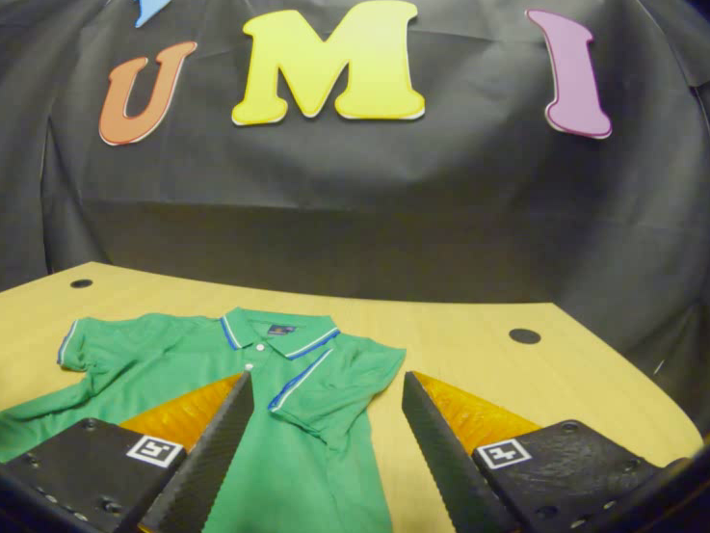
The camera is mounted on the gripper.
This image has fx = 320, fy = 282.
Q: From this vantage point, how far off is the shirt at [165, 357]? Use inches. Tell me briefly.
A: Around 12.0 inches.
Q: I want to know how far point [285, 28] is from the camera. Use inches. Tell me briefly.
A: About 16.8 inches from the camera.
Q: Depth estimate for point [281, 383], please. Use inches. Tell me briefly.
A: Somewhere near 11.9 inches.
Q: What is the depth value of point [574, 161]? Use inches. Tell me briefly.
A: 16.3 inches, roughly.
